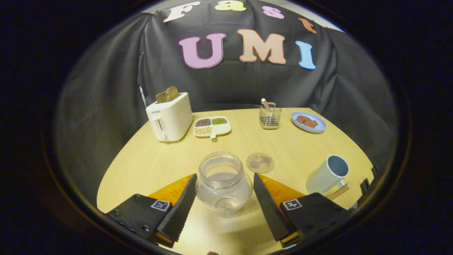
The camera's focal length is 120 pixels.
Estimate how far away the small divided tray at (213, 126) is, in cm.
47.4
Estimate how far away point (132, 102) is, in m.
0.522
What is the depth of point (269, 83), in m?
0.684
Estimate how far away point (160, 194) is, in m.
0.081
